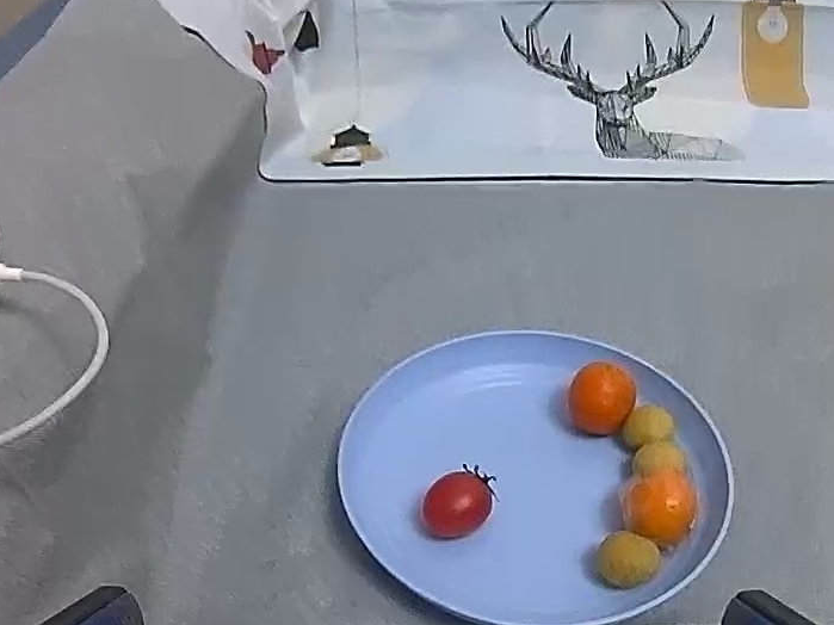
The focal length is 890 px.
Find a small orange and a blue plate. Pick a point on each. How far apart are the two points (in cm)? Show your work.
Small orange: pixel (599, 390), depth ≈ 46.1 cm
Blue plate: pixel (480, 401), depth ≈ 48.5 cm
Difference in the image plane ≈ 6.2 cm
Depth difference = 48.5 - 46.1 = 2.4 cm
Total distance = sqrt(difference in the image plane^2 + depth difference^2) = sqrt(6.2^2 + 2.4^2) = 6.6 cm
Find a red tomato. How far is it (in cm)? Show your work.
Location: (461, 499)
Opposite edges: (422, 516), (493, 490)
Span in the image = sqrt((493 - 422)^2 + (516 - 490)^2) = 76 px
Actual span ≈ 3.5 cm
Distance from the camera = focal length * actual span / span in the image = 890 * 3.5 / 76 = 41.0 cm
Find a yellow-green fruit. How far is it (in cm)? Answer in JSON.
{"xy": [626, 557], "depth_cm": 39.4}
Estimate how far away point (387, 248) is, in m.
0.60
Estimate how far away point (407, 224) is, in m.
0.63
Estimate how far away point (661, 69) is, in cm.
74.8
